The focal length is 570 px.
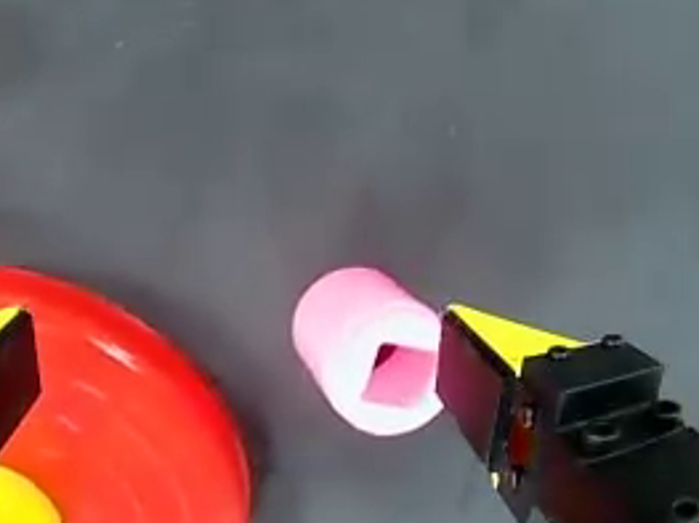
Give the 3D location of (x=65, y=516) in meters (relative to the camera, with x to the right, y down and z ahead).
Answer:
(-0.086, 0.090, 0.155)

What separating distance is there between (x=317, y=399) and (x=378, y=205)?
0.07 metres

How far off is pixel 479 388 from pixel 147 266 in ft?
0.38

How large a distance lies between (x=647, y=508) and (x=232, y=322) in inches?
5.74

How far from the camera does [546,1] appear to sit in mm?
191

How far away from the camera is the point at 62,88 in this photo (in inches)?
6.22

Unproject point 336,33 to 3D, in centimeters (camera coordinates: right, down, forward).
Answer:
(-0.3, -7.5, 17.5)

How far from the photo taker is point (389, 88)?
181mm

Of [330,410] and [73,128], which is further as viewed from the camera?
[330,410]

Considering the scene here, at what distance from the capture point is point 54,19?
0.504 ft

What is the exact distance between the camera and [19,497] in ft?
0.47

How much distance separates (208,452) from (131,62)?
0.13 meters

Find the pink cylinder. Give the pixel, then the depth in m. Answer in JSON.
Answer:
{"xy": [370, 351], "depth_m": 0.137}

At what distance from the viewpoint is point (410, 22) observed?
7.08 inches

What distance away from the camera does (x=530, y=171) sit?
7.76 inches

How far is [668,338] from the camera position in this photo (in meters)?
0.22

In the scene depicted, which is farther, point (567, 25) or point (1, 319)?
point (567, 25)
